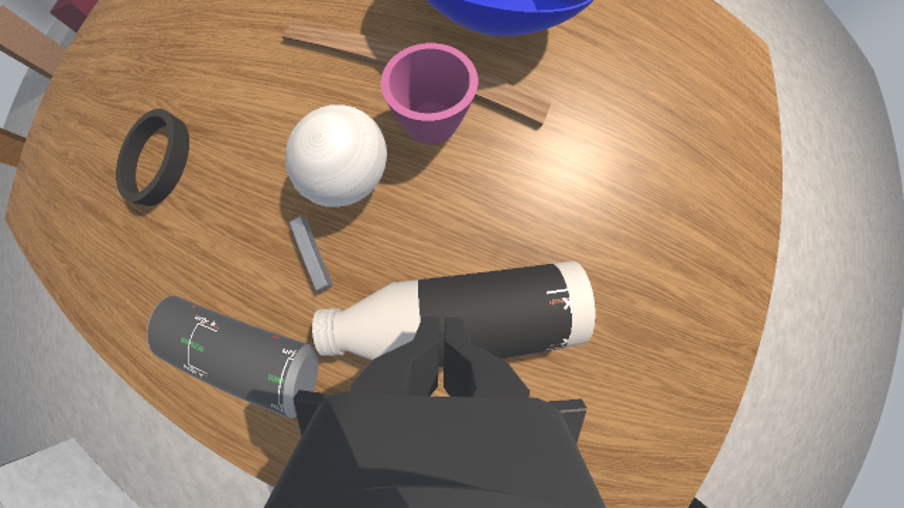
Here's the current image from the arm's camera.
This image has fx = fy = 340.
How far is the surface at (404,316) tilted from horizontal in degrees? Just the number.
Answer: 18
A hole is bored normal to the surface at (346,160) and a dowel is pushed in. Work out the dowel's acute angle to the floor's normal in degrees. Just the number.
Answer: 38
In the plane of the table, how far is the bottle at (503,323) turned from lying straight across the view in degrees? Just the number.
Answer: 7
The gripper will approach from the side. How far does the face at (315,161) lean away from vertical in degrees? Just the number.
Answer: 64
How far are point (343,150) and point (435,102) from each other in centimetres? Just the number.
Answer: 10
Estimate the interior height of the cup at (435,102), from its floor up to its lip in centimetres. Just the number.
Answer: 6
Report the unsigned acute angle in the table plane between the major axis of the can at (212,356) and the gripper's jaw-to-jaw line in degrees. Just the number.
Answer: 10
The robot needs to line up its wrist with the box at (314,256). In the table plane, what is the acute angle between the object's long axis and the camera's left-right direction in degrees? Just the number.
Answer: 65
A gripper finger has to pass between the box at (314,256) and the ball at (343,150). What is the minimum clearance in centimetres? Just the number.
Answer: 2
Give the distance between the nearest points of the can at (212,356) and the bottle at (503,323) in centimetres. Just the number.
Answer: 1
